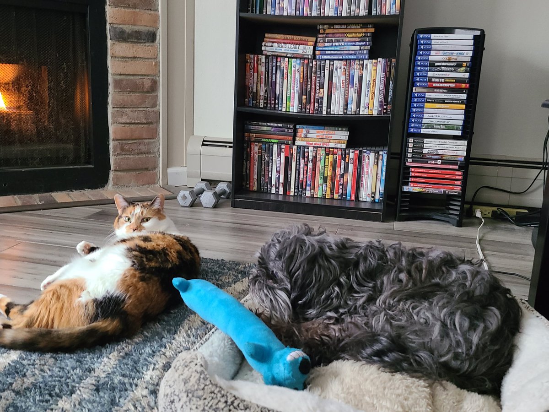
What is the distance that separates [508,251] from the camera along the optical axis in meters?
1.96

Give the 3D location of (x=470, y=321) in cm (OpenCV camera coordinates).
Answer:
(37, 22, 92)

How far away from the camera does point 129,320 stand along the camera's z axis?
1.07 m

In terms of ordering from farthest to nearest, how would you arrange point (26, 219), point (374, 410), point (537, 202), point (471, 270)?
point (537, 202)
point (26, 219)
point (471, 270)
point (374, 410)

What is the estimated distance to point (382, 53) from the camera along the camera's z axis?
2.51 meters

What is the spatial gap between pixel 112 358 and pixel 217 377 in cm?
33

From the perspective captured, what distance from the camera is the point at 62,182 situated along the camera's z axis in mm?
2537

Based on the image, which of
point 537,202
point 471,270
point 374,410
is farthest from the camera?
point 537,202

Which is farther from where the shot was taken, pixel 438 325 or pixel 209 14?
pixel 209 14

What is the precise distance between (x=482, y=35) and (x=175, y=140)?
5.56 feet

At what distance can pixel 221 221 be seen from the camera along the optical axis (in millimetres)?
2234

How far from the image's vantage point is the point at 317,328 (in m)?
1.03

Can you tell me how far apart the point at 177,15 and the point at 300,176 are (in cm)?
114

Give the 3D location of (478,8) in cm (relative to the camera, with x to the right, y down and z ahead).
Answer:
(104, -101, 248)

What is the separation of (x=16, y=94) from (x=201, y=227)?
3.99 feet

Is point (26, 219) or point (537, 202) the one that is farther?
point (537, 202)

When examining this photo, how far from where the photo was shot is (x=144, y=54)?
2627 millimetres

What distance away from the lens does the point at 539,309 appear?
120 centimetres

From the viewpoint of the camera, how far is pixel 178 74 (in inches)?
109

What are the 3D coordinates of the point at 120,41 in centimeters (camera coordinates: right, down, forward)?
(-81, -86, 255)

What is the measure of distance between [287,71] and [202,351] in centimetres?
180

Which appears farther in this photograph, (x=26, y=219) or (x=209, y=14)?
(x=209, y=14)

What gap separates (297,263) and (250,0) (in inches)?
67.8
